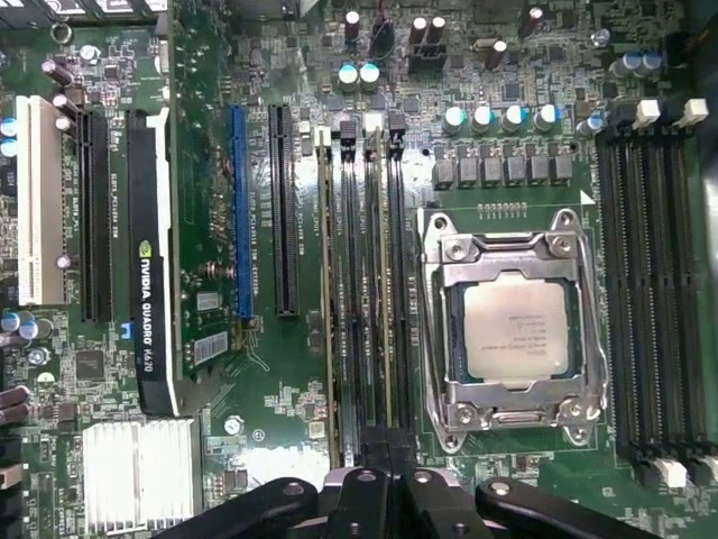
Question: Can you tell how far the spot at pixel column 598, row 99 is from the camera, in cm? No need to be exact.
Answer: Looks like 20 cm.

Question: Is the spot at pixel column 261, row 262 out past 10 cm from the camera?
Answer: Yes

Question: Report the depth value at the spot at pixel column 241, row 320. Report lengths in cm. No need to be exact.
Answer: 19 cm.

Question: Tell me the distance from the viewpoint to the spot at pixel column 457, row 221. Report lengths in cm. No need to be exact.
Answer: 20 cm.

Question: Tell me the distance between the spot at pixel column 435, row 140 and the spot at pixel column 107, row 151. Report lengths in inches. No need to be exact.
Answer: Close to 6 in.

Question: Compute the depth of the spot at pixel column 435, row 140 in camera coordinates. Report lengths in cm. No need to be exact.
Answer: 20 cm.

